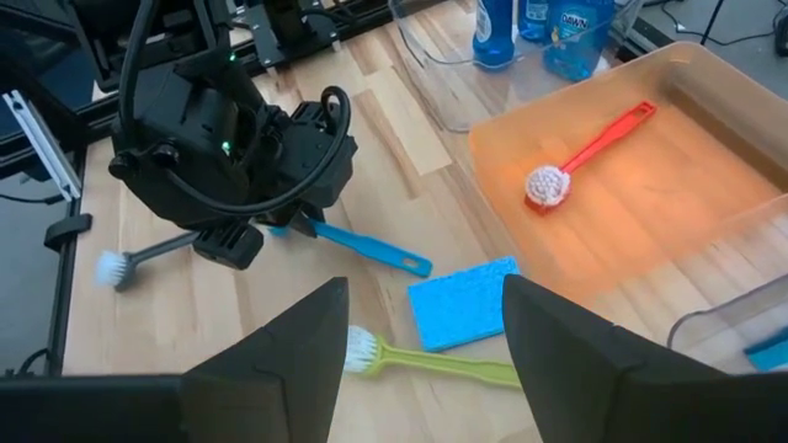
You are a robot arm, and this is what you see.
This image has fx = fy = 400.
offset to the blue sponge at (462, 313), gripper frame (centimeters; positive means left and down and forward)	[-5.2, +14.1, +20.6]
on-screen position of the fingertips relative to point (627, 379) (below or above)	above
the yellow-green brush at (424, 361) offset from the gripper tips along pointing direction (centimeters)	17.4
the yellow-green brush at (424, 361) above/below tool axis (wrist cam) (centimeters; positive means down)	+16.6
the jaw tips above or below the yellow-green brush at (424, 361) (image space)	above
